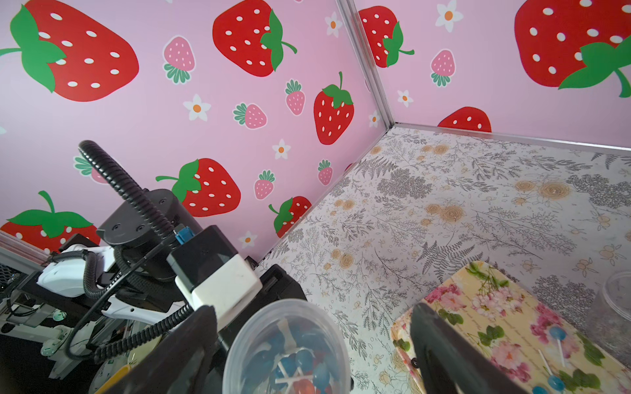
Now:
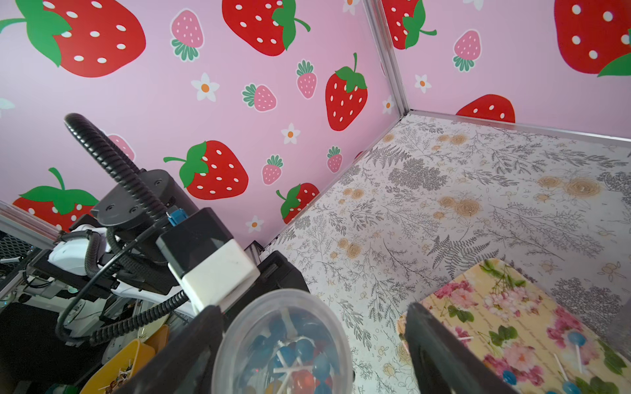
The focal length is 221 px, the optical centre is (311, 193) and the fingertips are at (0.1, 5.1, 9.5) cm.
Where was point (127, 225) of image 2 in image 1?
[134, 243]
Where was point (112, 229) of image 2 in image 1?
[120, 247]
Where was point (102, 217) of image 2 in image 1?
[109, 236]
